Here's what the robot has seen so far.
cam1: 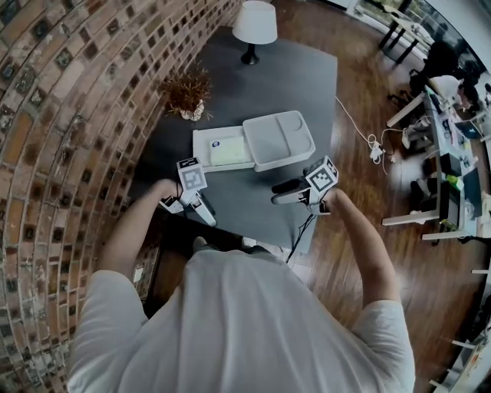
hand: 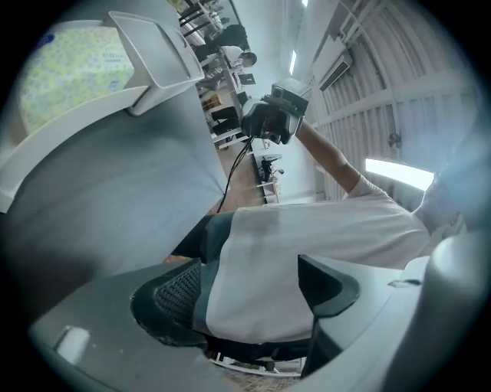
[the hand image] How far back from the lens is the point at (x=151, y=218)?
16.3 centimetres
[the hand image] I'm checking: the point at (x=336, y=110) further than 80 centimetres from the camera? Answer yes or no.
yes
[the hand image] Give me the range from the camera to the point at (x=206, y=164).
36.3 centimetres
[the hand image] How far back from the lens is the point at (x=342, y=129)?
201.9 centimetres
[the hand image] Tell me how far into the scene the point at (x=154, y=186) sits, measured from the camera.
17.9 centimetres
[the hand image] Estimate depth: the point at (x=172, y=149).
23.0 centimetres
